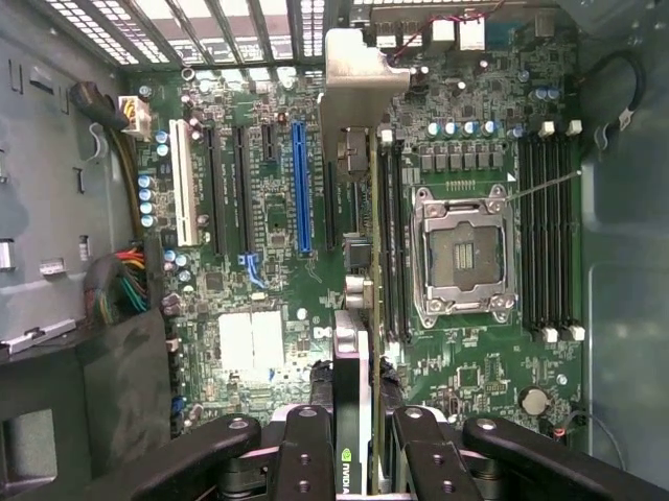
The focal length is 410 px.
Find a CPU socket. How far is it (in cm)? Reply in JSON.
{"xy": [463, 273], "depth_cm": 30.2}
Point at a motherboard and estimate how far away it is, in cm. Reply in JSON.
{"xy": [482, 124], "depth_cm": 29.7}
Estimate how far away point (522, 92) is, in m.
0.298
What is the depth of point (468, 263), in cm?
30.2
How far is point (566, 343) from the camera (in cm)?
31.2
